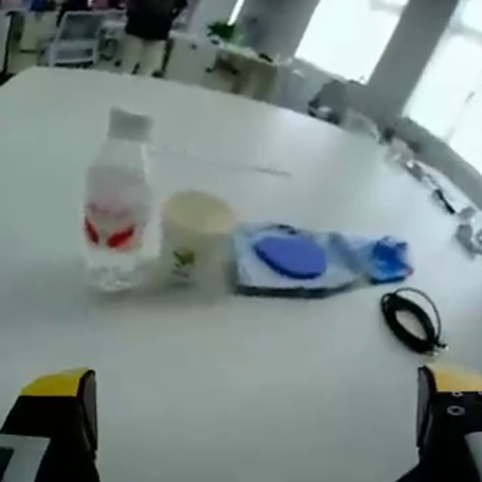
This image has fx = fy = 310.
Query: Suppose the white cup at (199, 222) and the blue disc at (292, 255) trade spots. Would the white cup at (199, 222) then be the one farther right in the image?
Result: yes
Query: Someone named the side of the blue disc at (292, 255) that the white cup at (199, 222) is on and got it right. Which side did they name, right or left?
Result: left
